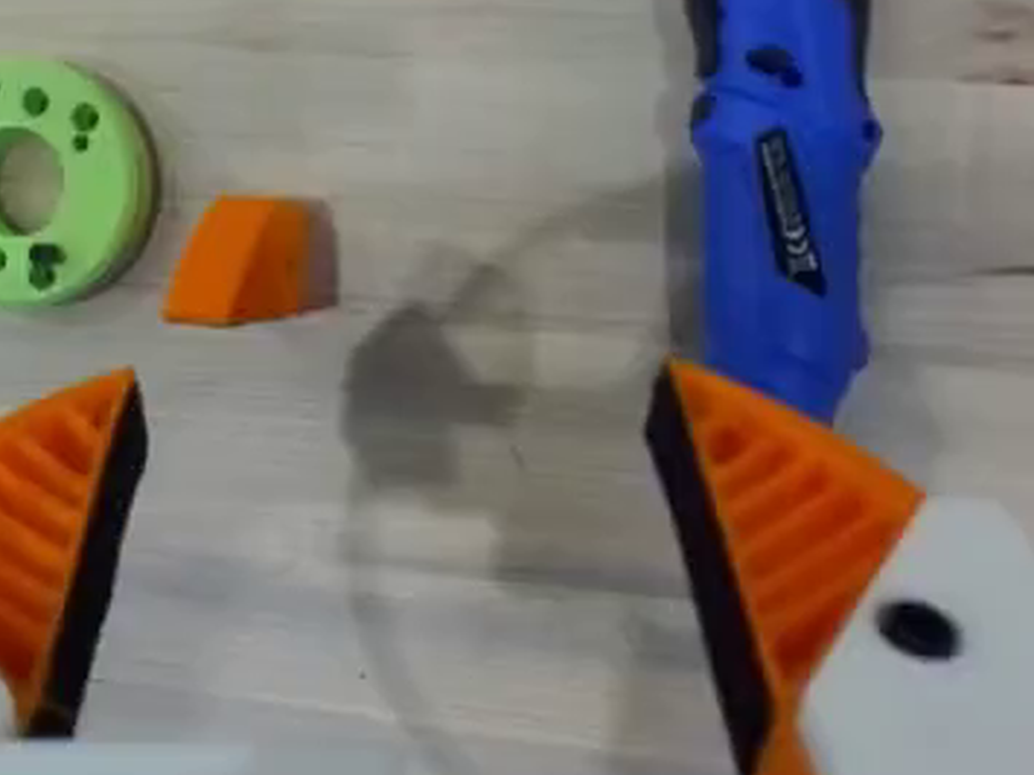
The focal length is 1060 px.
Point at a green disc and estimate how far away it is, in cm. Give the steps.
Location: (13, 100)
Edges: (29, 59), (29, 301)
Size in pixels = 301 - 59 = 242 px
True size ≈ 8.3 cm
Distance = focal length × true size / size in pixels = 1060 × 8.3 / 242 = 36.4 cm
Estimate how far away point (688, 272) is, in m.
0.35
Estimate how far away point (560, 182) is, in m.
0.36
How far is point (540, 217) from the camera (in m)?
0.36
